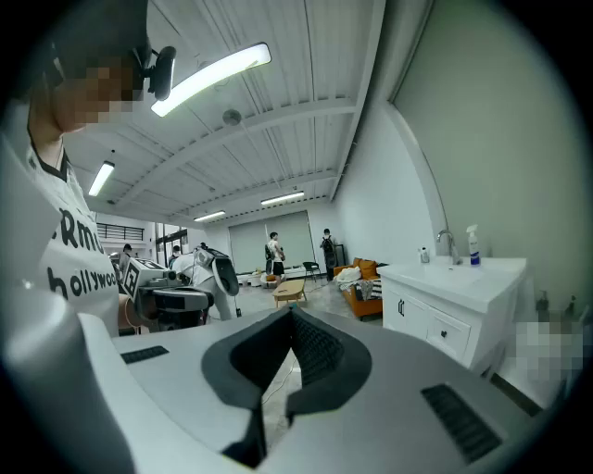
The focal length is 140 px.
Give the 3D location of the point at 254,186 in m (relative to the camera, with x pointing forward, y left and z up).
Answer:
(3.365, 0.993, 1.304)

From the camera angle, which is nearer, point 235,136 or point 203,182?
point 235,136

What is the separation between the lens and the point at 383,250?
6.230 feet

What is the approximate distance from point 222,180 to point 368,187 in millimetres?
2907

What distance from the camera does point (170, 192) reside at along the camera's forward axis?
257.4cm

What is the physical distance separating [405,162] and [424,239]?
764 millimetres

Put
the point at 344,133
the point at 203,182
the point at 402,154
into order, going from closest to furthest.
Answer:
the point at 402,154, the point at 344,133, the point at 203,182

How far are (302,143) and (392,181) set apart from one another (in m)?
1.576

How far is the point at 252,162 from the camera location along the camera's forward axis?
240.5 cm

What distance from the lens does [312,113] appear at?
135.3 centimetres

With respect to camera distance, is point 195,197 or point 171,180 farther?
point 195,197

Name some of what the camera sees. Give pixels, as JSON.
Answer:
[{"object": "cabinet", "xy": [449, 310]}]

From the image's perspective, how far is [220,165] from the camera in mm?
2251

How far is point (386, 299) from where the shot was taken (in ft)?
3.480

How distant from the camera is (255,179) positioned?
3025 millimetres

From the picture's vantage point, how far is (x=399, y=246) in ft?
4.767

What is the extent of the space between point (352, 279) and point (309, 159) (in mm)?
2443

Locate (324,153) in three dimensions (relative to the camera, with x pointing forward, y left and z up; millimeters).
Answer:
(2466, -607, 1659)
